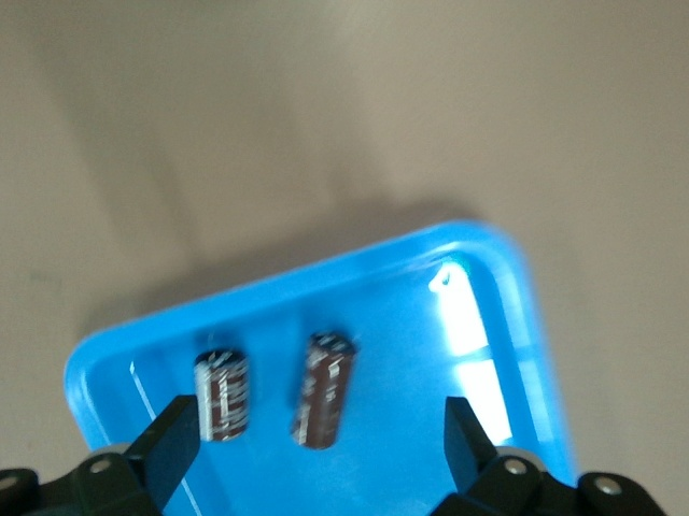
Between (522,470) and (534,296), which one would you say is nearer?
(522,470)

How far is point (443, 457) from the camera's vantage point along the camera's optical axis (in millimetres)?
263

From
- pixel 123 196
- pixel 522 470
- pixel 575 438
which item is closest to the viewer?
pixel 522 470

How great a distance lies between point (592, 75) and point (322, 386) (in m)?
0.216

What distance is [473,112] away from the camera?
222mm

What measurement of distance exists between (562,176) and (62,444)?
0.354 meters

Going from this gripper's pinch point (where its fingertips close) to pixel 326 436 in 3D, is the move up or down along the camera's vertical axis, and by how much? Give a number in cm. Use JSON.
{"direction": "down", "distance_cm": 3.4}

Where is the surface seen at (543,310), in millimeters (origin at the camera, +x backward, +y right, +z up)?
(-244, 115, -28)

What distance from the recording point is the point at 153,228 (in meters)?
0.243

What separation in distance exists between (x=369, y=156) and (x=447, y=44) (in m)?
0.069

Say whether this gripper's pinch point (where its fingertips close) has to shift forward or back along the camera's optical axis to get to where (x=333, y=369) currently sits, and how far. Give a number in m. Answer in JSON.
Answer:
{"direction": "forward", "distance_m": 0.055}

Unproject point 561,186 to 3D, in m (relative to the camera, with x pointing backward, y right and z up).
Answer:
(-0.228, 0.117, 0.042)

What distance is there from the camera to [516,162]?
0.227 metres

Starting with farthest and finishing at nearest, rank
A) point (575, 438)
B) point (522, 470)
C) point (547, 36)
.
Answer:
point (575, 438), point (547, 36), point (522, 470)

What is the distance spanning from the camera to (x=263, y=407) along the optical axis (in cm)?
26.0

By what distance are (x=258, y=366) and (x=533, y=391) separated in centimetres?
15.8

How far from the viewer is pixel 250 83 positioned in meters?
0.224

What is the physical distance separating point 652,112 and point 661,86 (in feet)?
0.042

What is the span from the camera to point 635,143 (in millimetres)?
222

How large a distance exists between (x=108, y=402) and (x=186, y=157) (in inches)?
5.92

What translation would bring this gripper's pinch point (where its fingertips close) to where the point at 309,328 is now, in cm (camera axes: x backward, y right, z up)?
(-8.3, -1.2, 2.3)

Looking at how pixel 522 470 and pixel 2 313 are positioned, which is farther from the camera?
pixel 2 313

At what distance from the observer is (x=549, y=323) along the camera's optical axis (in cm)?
24.6

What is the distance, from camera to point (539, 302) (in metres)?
0.244

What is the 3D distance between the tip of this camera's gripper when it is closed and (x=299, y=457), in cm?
12.3

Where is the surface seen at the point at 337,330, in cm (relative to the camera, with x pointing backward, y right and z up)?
(-24.7, -0.6, -4.0)

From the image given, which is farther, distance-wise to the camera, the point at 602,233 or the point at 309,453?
the point at 309,453
